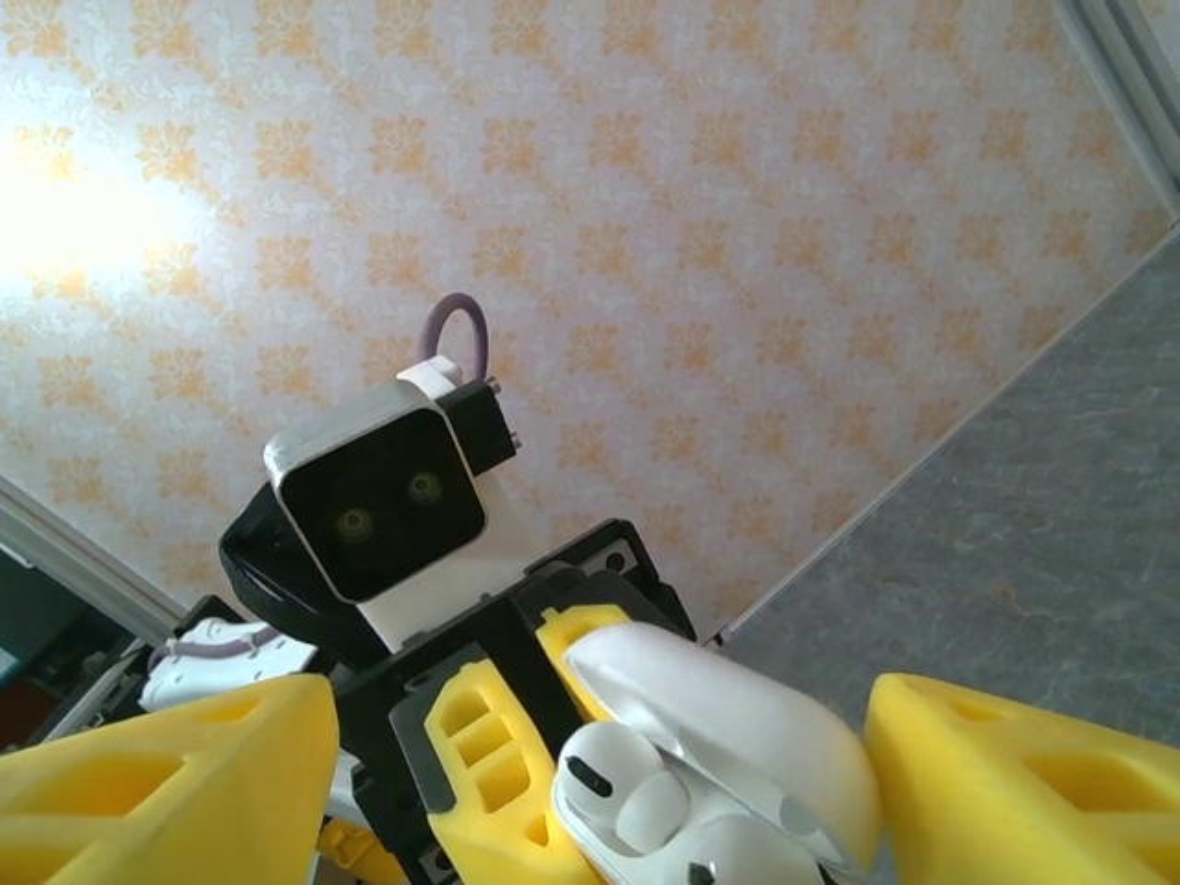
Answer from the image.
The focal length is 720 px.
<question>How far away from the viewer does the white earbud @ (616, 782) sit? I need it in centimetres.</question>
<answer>11.1cm</answer>
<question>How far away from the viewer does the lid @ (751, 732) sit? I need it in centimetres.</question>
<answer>9.3cm</answer>
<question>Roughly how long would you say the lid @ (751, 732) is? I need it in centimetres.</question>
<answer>4.5cm</answer>
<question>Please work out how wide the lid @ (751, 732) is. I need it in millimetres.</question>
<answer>16mm</answer>
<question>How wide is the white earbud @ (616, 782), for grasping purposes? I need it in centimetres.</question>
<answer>2.1cm</answer>
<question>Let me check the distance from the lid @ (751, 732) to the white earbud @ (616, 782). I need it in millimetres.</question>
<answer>29mm</answer>
